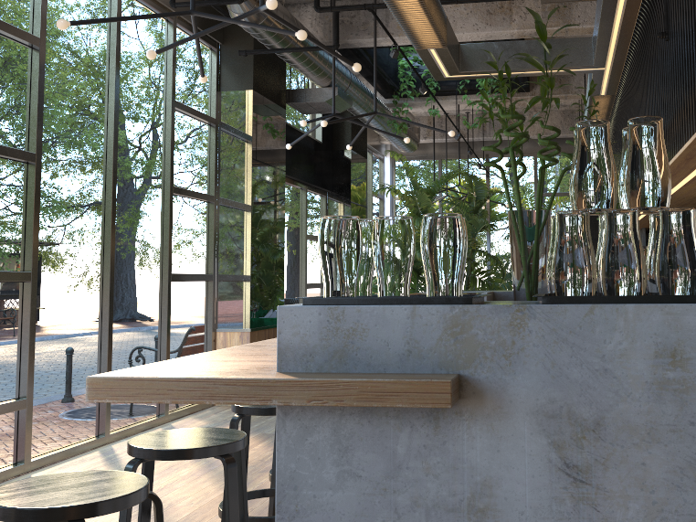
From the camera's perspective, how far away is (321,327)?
1877 millimetres

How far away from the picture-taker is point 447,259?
72.2 inches

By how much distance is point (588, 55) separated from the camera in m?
3.88

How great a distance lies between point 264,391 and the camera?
1.78 meters

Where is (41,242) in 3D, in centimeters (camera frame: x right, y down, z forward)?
(-215, -14, 598)

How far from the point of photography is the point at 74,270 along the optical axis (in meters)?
6.37

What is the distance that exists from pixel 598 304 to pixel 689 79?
11.6 feet

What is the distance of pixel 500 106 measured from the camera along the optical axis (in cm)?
389

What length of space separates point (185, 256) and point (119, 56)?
6.96 feet

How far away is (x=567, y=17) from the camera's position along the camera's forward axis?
8461 mm

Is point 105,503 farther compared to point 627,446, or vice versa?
point 105,503

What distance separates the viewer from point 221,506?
387 centimetres

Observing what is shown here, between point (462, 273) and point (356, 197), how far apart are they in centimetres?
1085

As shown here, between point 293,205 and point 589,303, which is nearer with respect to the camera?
point 589,303

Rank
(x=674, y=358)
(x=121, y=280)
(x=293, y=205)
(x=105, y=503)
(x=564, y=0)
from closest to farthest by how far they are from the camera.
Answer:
(x=674, y=358), (x=105, y=503), (x=564, y=0), (x=121, y=280), (x=293, y=205)

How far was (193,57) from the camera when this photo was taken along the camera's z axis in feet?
27.1

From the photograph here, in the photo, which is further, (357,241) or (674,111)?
(674,111)

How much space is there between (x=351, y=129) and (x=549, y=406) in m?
11.0

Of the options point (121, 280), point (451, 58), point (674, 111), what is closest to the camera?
point (451, 58)

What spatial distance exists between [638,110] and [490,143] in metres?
8.37

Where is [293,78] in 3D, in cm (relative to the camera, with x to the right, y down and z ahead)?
(-74, -248, 1100)

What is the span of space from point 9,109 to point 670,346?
200 inches

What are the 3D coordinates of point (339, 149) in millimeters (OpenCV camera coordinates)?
(-133, -1720, 12507)
